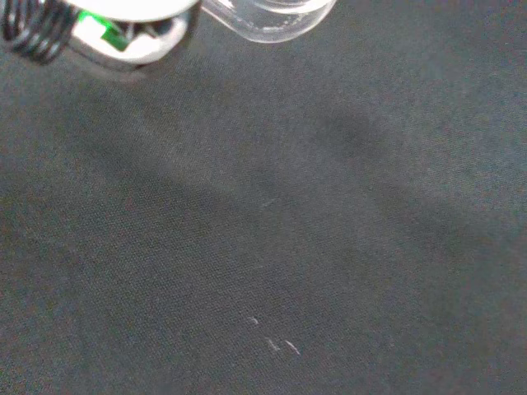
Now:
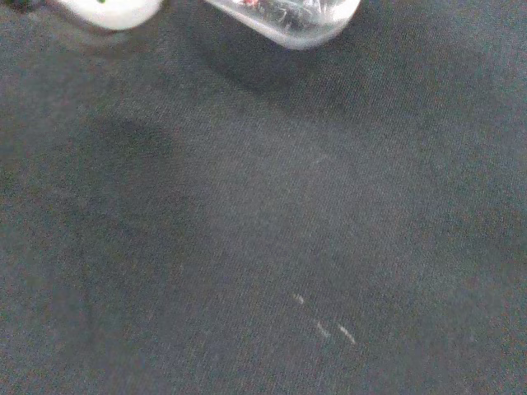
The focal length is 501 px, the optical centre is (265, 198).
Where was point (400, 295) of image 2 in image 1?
[335, 312]
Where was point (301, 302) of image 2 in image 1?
[256, 323]
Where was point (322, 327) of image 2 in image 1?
[273, 342]
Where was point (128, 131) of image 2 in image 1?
[108, 186]
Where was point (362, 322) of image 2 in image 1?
[305, 336]
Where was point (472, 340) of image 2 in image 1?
[392, 346]
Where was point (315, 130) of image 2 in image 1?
[264, 179]
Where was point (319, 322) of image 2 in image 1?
[270, 338]
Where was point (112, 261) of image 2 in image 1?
[99, 297]
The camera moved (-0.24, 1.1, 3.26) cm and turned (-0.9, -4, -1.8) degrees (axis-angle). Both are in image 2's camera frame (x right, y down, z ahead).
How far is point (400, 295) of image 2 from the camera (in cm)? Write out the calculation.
Same point in image 1: (335, 312)
Lens distortion: small
Corrected for the turn = (335, 312) rotated by (0.9, 4, 1.8) degrees = (367, 308)
Shift in x = 367 − 400 = -33 px
Pixels from centre = 367 − 265 = 102 px
Depth = (focal length × move right − pixels from centre × move ahead) ÷ shift = (501 × (-0.24) − 102 × 3.26) ÷ (-33) = (-120.24 − 332.52) ÷ (-33) = -452.76 ÷ (-33) = 13.7 cm
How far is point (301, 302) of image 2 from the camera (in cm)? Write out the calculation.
Same point in image 1: (256, 323)
Lens distortion: small
Corrected for the turn = (256, 323) rotated by (0.9, 4, 1.8) degrees = (287, 315)
Shift in x = 287 − 301 = -14 px
Pixels from centre = 287 − 265 = 22 px
Depth = (focal length × move right − pixels from centre × move ahead) ÷ shift = (501 × (-0.24) − 22 × 3.26) ÷ (-14) = (-120.24 − 71.72) ÷ (-14) = -191.96 ÷ (-14) = 13.7 cm
